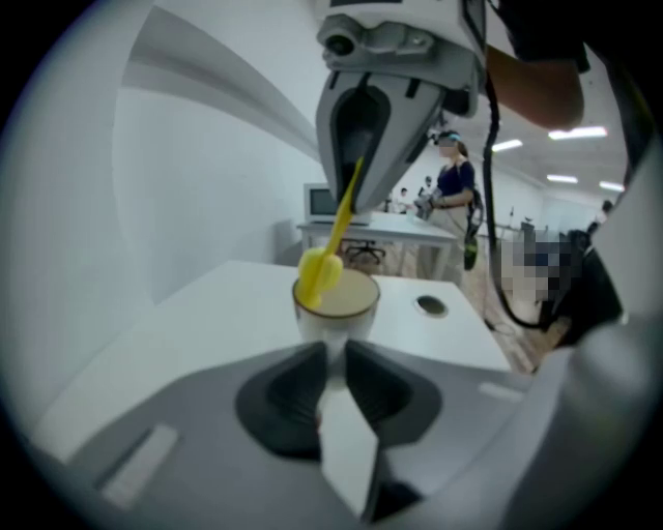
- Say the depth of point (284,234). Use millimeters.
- 1146 mm
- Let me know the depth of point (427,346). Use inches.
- 7.2 in
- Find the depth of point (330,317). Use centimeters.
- 11.6 cm
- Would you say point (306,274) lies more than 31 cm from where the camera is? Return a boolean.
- false
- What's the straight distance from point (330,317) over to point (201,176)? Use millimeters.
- 680 mm
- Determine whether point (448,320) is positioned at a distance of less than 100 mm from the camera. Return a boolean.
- false
